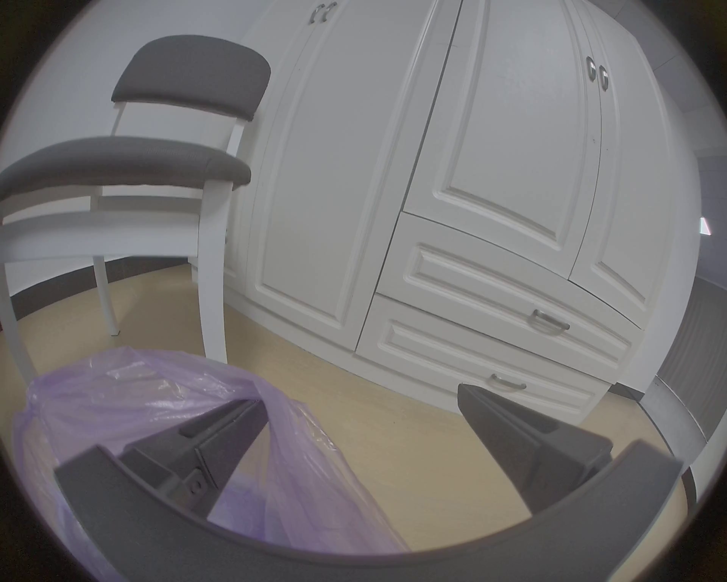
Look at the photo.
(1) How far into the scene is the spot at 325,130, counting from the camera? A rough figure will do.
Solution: 0.37 metres
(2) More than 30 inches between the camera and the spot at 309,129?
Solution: nope
